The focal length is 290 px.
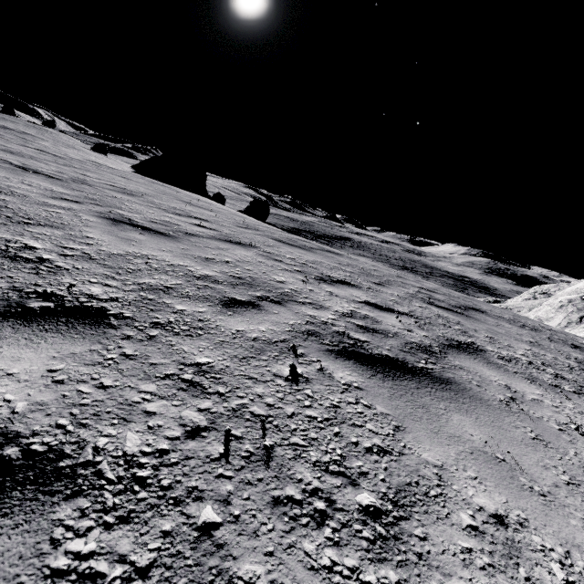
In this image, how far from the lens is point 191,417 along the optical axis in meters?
1.32

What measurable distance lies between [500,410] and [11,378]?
3032 mm

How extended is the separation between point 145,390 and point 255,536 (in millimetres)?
800

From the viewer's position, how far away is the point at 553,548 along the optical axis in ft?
4.00

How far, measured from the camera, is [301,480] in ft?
3.87

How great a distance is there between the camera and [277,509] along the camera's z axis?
3.41 ft

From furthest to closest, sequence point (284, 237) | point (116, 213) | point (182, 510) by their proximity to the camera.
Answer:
point (284, 237), point (116, 213), point (182, 510)

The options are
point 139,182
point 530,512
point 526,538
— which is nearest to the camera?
point 526,538

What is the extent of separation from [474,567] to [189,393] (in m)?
1.33

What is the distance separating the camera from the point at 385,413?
5.82ft

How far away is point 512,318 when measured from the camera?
299 inches

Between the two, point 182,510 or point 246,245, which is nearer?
point 182,510

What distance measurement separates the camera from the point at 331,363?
218 cm

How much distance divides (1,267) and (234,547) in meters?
2.44

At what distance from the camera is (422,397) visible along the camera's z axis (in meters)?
2.10

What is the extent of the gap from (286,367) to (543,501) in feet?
4.87

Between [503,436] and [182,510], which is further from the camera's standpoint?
[503,436]

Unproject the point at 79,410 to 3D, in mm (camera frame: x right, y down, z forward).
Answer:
(-862, 480, 1187)

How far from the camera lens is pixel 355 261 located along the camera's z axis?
8.72 metres

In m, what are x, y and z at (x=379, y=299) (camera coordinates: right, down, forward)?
(1.42, 0.13, 4.75)

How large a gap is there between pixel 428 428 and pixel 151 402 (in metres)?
1.56

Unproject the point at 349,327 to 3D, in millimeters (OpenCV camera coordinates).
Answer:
(602, 365, 3033)

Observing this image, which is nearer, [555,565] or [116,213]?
[555,565]
